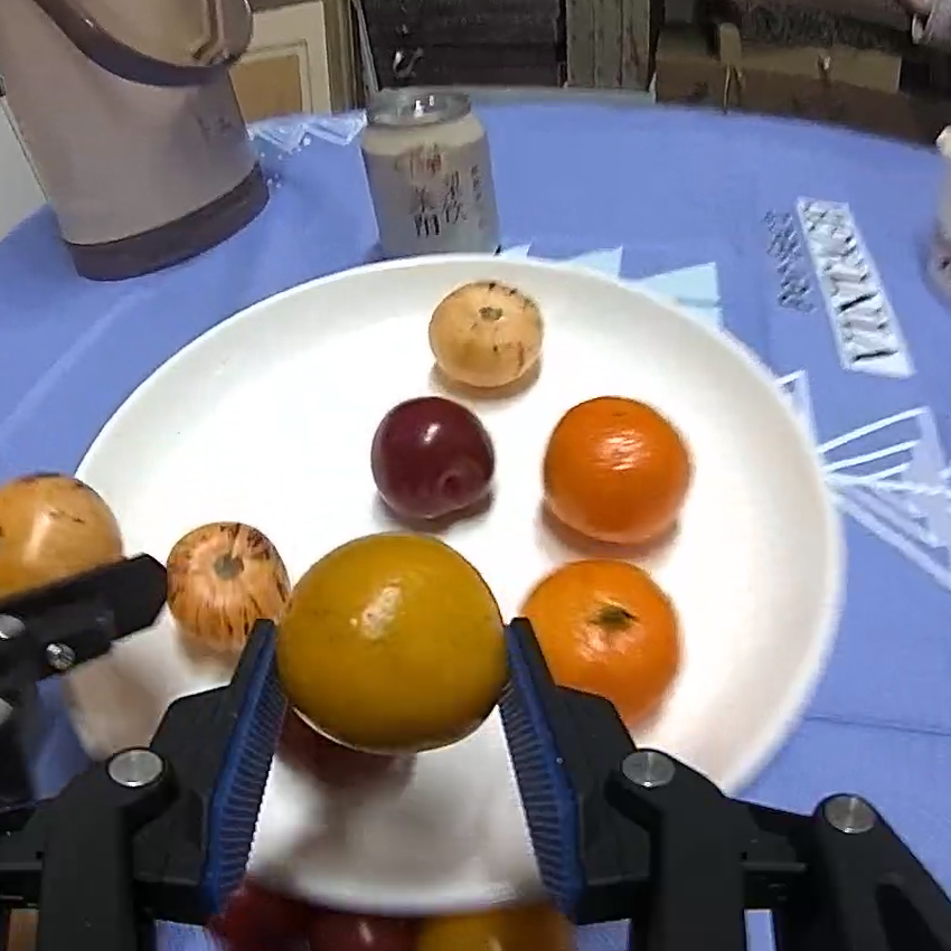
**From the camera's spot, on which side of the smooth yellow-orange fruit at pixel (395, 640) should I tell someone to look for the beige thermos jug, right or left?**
left

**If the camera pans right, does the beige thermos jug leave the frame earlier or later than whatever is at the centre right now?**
earlier

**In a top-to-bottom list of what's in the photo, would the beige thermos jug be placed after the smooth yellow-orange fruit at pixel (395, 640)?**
no

